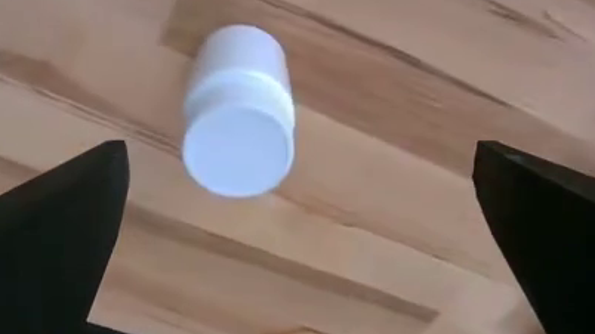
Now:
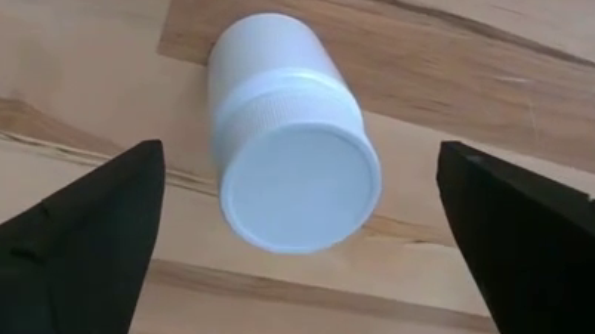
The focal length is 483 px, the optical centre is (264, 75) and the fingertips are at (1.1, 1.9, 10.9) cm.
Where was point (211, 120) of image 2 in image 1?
[185, 98]
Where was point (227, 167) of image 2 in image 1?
[187, 133]
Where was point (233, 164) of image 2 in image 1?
[191, 130]
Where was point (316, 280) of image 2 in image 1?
[260, 243]
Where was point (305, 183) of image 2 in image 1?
[240, 146]
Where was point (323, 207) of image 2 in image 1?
[251, 166]
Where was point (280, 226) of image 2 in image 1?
[219, 173]
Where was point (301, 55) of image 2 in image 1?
[260, 60]
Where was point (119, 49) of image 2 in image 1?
[128, 36]
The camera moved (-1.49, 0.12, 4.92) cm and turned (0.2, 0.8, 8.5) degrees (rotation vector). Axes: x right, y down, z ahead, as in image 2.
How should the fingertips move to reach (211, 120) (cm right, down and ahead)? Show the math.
Match in image 1: (185, 98)
Lens distortion: small
Corrected for the turn = (185, 98) rotated by (-0.2, -0.8, -8.5) degrees = (182, 112)
Disparity in x = 182 - 211 = -29 px
Pixels from centre = 182 - 264 = -82 px
Depth = (focal length · move right - pixels from centre · move ahead) / disparity = (483 · (-1.49) - (-82) · 4.92) / (-29) = (-719.67 - (-403.44)) / (-29) = -316.23 / (-29) = 10.9 cm
Right of the camera = (x - centre x) · depth / focal length = (211 - 264) · 10.9 / 483 = -1.2 cm
Down from the camera = (y - centre y) · depth / focal length = (120 - 75) · 10.9 / 483 = 1.0 cm
Offset = (right, down, depth) - fingertips = (-1.2, 1.0, 10.9) - (1.1, 1.9, 10.9) = (-2.3, -0.9, 0.0) cm
If I closed now, would that point be between the fingertips? maybe
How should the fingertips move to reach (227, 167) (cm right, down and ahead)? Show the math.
Match in image 1: (187, 133)
Lens distortion: small
Corrected for the turn = (187, 133) rotated by (-0.2, -0.8, -8.5) degrees = (190, 146)
Disparity in x = 190 - 227 = -37 px
Pixels from centre = 190 - 264 = -74 px
Depth = (focal length · move right - pixels from centre · move ahead) / disparity = (483 · (-1.49) - (-74) · 4.92) / (-37) = (-719.67 - (-364.08)) / (-37) = -355.59 / (-37) = 9.6 cm
Right of the camera = (x - centre x) · depth / focal length = (227 - 264) · 9.6 / 483 = -0.7 cm
Down from the camera = (y - centre y) · depth / focal length = (167 - 75) · 9.6 / 483 = 1.8 cm
Offset = (right, down, depth) - fingertips = (-0.7, 1.8, 9.6) - (1.1, 1.9, 10.9) = (-1.8, -0.1, -1.3) cm
If I closed now, would that point be between the fingertips? yes
